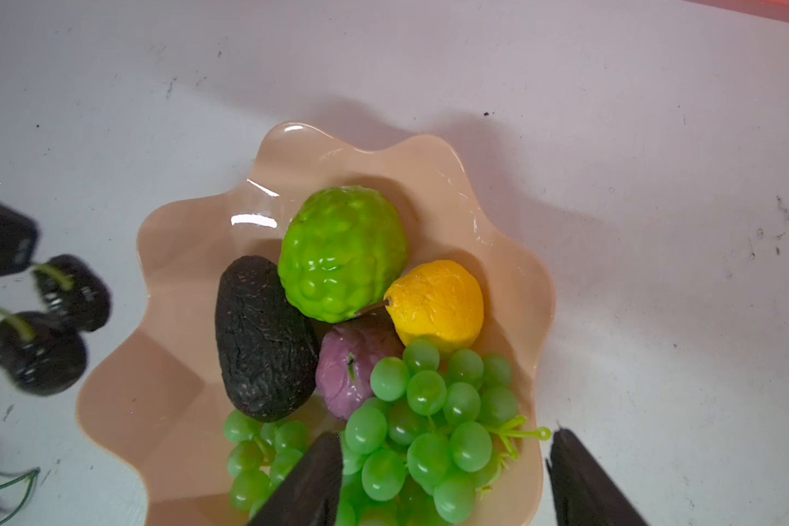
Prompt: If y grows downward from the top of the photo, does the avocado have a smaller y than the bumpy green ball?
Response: no

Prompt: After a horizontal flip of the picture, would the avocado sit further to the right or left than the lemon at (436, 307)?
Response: right

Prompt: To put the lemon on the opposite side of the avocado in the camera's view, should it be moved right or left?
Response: left

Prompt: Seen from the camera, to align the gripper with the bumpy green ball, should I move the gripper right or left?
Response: left

